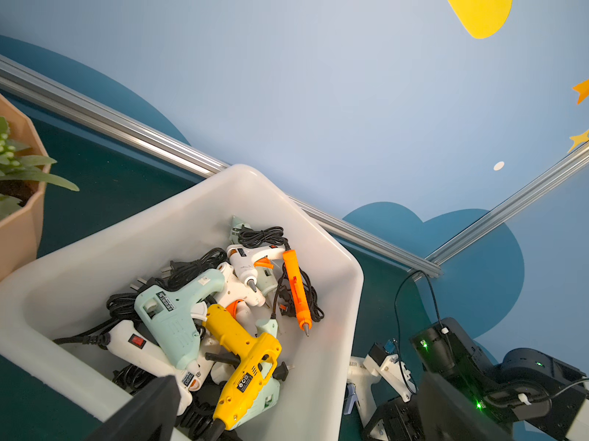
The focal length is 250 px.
- depth order point 57,286 vs point 371,398 - farther: point 371,398
- farther-by point 483,206 vs point 130,420 (centimeters): 64.9
- farther from camera (point 406,194 vs point 236,235): point 406,194
- point 403,23 range from camera (centimeters): 40.7
